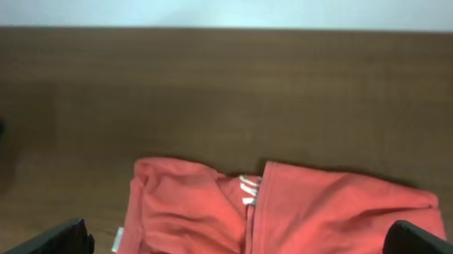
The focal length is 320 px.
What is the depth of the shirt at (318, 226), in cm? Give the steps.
Actual size ≈ 41.4 cm
Edges: (124, 226), (442, 226)
Size in pixels = 442 − 124 = 318 px
Distance = focal length × actual size / size in pixels = 320 × 41.4 / 318 = 41.7 cm
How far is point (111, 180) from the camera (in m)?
0.496
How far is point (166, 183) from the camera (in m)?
0.448
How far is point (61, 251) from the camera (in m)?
0.080
